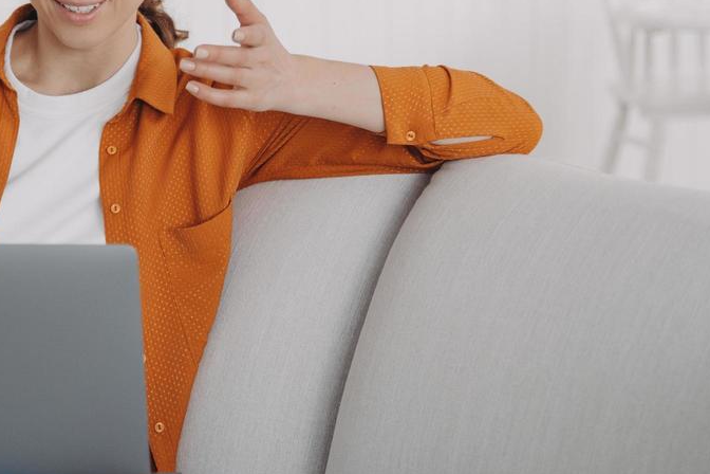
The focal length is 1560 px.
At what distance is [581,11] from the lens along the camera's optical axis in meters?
4.16

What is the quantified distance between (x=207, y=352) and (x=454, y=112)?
1.12 ft

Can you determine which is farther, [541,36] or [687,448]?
[541,36]

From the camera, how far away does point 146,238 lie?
1.50 metres

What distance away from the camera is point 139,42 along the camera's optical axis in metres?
1.61

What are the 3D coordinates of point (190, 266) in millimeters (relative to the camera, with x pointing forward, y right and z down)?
(1533, -162, 29)

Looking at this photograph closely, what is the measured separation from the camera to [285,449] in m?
1.48

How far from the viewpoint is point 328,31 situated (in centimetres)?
361

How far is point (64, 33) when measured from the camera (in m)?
1.51

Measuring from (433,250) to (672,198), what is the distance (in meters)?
0.22

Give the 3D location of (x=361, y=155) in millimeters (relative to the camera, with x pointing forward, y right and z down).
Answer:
(1581, 7, -83)

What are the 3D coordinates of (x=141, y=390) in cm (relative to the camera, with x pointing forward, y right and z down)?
(121, -17, 12)

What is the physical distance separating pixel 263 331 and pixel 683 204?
423 mm

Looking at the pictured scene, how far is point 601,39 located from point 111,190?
2909 millimetres

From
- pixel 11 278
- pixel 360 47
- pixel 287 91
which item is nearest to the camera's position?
pixel 11 278

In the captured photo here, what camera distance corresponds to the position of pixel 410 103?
1.52 metres

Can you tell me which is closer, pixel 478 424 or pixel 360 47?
pixel 478 424

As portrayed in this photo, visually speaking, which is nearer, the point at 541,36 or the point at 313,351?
the point at 313,351

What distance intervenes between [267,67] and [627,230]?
0.37 m

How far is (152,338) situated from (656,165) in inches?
97.0

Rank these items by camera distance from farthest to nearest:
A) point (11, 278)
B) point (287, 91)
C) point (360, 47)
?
point (360, 47) > point (287, 91) > point (11, 278)

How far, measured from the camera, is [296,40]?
358cm

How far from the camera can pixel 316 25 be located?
358cm
